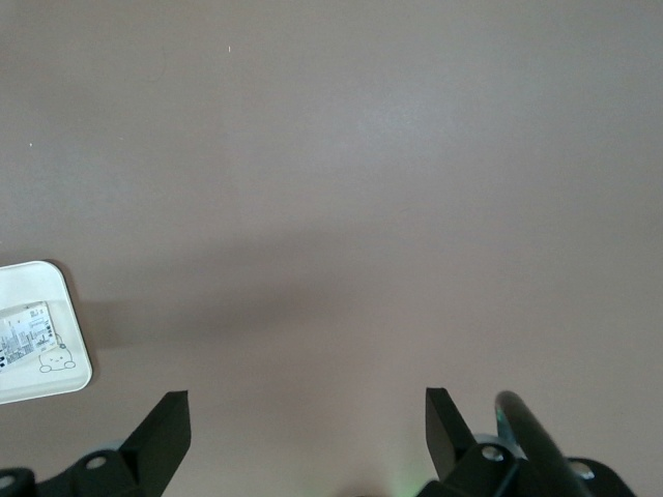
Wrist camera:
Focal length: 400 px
(1) Please report the distance between the lens and the spot at pixel (499, 476). Measure in cm. Roughly is fine. Just the number.
Solution: 10
(2) distance from the spot at pixel (334, 303) to the spot at pixel (215, 111)? Measure in cm. Roughly is fine. Just the number.
Solution: 34
(3) Any idea how far the spot at pixel (37, 287) is from the spot at pixel (90, 301)? Measure in cm. Roughly is fine. Just the number.
Solution: 8
(4) In this photo, does the spot at pixel (90, 301) lie less than 41 centimeters from the point the shot was taken from? True or false?
Solution: False.
(5) What is the depth value of the spot at pixel (37, 287)? Measure in cm. Roughly is fine. Just the number.
Solution: 62
(6) is the spot at pixel (393, 100) closer than 83 centimeters to the camera
True or false?
Solution: True.
